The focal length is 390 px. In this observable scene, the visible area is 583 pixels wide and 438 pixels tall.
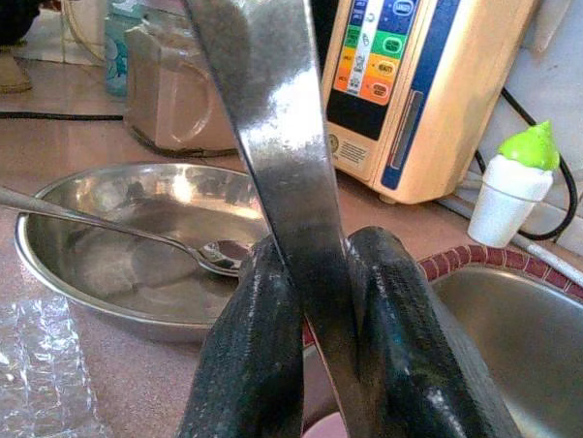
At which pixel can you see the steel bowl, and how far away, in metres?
(129, 253), 0.238 metres

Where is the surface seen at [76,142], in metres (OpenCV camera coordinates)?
(-0.214, -0.075, 0.384)

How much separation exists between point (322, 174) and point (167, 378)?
13.8 cm

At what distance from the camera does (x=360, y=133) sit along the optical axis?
37.2 cm

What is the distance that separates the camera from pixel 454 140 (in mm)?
355

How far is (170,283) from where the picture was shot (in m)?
0.224

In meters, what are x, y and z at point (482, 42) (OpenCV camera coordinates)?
(0.155, -0.143, 0.312)

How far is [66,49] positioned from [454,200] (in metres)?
0.710

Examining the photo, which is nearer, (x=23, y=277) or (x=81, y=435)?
(x=81, y=435)

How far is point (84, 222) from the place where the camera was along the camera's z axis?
21.1 cm

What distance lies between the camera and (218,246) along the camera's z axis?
0.249m

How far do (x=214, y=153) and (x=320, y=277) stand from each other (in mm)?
357

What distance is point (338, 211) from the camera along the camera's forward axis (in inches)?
2.70

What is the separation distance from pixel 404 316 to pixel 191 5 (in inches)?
2.18

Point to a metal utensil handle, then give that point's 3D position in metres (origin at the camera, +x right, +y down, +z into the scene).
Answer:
(274, 154), at (-0.003, -0.011, 0.064)

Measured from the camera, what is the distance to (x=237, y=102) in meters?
0.059

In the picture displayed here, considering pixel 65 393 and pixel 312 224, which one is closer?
pixel 312 224

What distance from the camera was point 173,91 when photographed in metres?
0.360

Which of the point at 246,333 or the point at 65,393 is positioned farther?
the point at 65,393
